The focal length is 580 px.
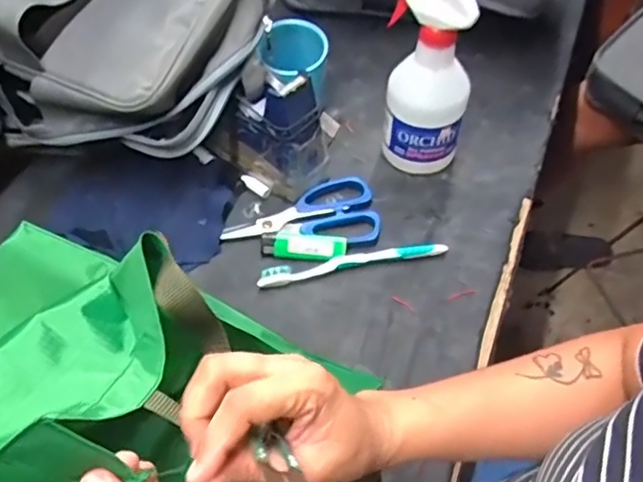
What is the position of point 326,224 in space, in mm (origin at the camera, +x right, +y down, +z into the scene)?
(5, -15, 572)

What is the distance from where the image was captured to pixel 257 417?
261 millimetres

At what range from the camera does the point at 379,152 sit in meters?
0.640

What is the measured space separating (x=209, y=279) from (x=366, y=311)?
0.500 feet

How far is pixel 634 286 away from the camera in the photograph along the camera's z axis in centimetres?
152.6

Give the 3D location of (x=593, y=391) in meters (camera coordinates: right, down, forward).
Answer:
(0.168, 0.093, 0.347)

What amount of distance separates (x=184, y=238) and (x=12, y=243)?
148mm

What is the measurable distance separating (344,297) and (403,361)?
0.079 m

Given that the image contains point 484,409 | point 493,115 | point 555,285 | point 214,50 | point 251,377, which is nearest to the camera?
point 251,377

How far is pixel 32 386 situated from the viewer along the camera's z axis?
30.6 cm

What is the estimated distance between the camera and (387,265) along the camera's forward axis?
0.542 metres

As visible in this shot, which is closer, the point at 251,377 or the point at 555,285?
the point at 251,377

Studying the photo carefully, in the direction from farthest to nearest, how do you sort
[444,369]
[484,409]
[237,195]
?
[237,195] > [444,369] > [484,409]

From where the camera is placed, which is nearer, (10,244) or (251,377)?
(251,377)

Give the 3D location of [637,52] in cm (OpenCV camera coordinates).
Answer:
(59.3, -34.8, 113.0)

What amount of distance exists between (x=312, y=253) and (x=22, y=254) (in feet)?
0.821

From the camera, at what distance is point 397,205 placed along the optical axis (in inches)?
23.46

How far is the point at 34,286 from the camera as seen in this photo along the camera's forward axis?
49.4cm

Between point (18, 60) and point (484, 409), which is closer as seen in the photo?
point (484, 409)

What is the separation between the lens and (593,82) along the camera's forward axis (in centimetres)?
97.7

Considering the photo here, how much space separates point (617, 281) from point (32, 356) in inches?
60.60

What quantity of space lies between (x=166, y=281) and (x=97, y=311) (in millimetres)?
51

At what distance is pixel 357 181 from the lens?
0.604m
